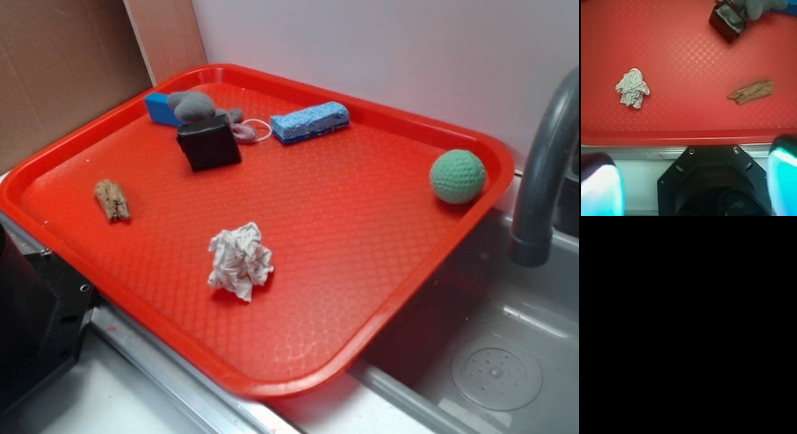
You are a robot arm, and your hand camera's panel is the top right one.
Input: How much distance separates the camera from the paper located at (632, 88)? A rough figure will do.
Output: ~10 in
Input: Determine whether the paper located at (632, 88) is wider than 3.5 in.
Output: no
